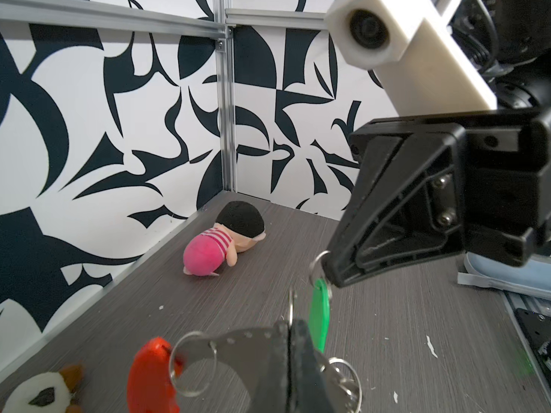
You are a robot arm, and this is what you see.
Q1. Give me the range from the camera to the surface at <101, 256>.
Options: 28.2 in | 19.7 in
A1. 19.7 in

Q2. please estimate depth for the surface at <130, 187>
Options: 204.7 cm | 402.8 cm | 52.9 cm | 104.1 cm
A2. 52.9 cm

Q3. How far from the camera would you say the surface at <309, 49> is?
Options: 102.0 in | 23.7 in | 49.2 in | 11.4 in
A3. 23.7 in

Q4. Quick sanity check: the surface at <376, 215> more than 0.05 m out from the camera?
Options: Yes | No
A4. Yes

